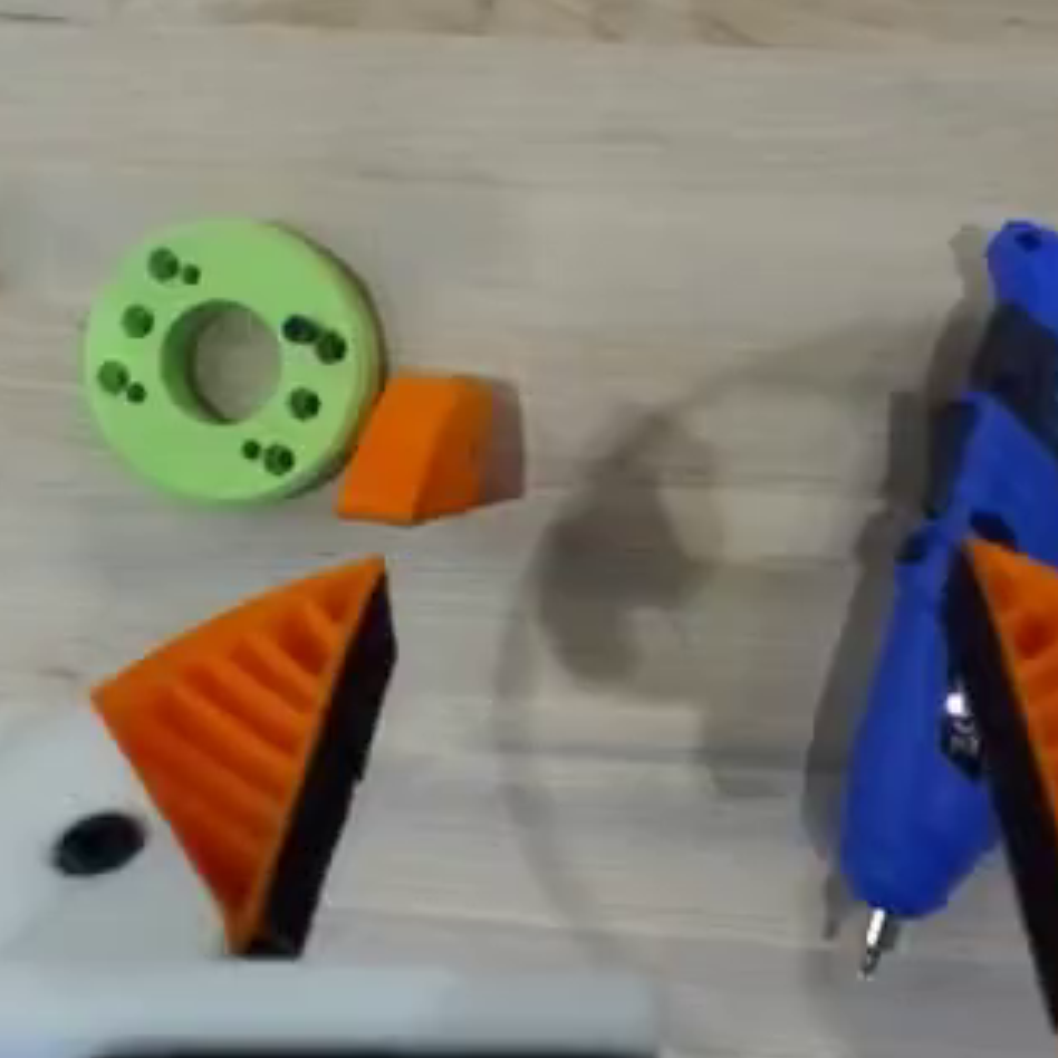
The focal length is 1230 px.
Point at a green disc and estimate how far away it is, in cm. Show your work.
Pixel: (205, 269)
Opposite edges: (85, 361), (380, 361)
Span in pixels = 380 - 85 = 295 px
Physical span: about 9.0 cm
Depth = focal length * physical span / span in pixels = 1230 * 9.0 / 295 = 37.5 cm
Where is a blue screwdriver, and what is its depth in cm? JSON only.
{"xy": [1032, 426], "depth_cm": 34.4}
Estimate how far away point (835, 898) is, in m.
0.393
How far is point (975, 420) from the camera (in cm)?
34.9
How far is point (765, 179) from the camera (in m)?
0.380
